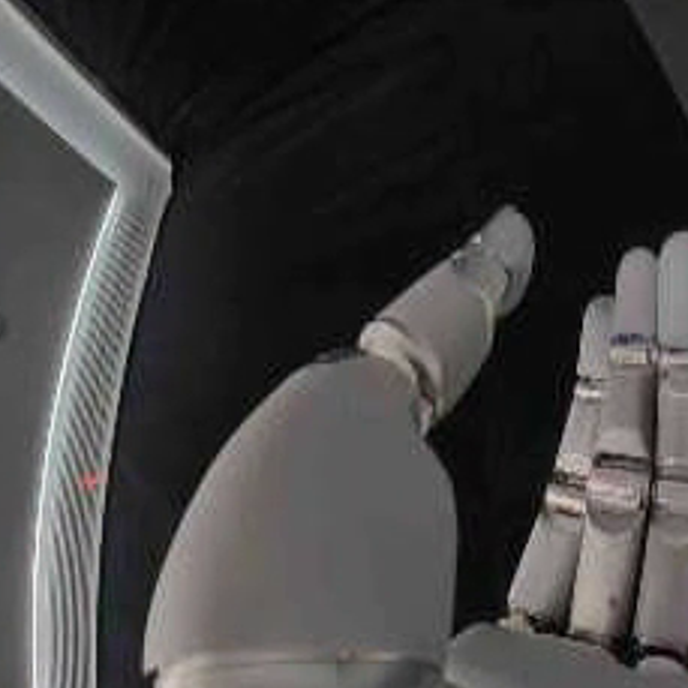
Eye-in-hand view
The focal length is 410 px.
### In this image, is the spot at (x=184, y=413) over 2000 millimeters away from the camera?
No.

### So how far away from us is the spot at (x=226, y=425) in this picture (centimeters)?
Somewhere near 99.1 centimeters.

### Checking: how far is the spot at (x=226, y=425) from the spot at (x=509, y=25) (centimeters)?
~103.9 centimeters

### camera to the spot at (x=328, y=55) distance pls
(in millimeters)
About 1296 millimeters.

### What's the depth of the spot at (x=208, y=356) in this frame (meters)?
It's roughly 1.133 meters from the lens.

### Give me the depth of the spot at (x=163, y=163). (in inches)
68.4 inches or so.

